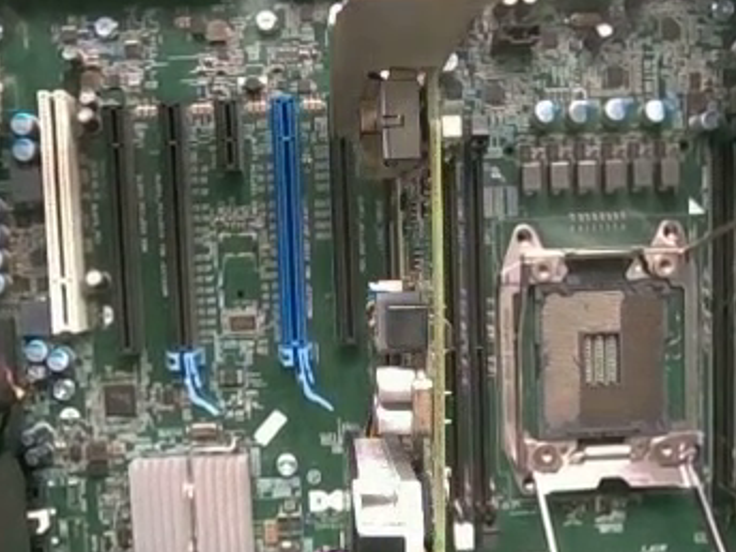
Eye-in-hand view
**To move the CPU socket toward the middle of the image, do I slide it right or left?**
left

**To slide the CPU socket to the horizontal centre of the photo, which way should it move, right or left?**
left

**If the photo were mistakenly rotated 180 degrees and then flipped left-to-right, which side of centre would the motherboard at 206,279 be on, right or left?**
left

